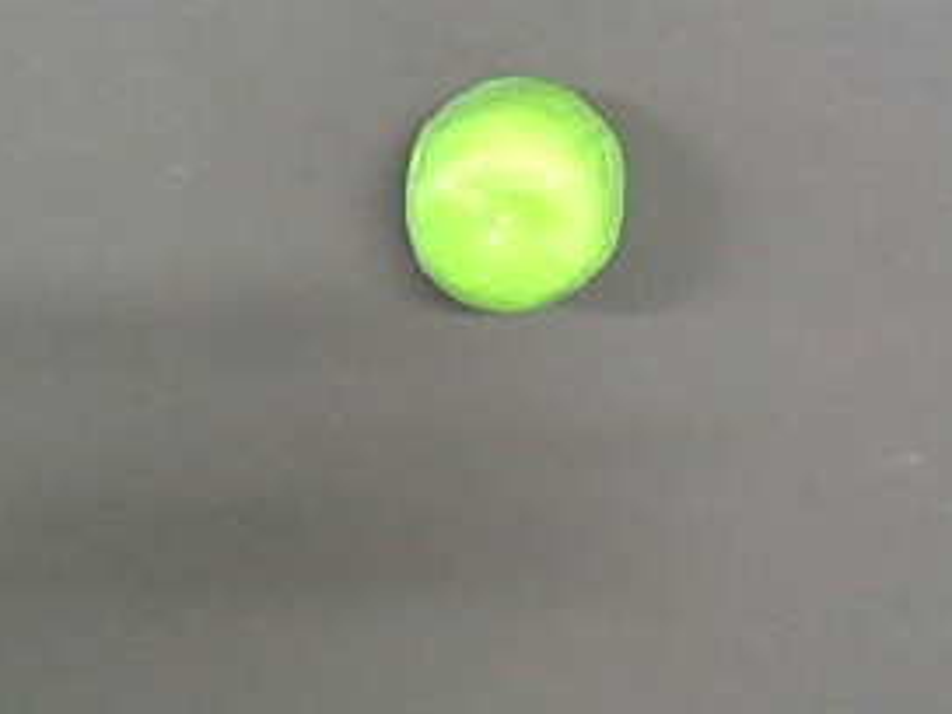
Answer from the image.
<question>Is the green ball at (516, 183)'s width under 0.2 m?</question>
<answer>Yes.</answer>
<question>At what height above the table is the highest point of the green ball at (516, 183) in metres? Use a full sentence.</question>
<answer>Measured up from the table, the highest point of the green ball at (516, 183) is at 0.065 m.</answer>
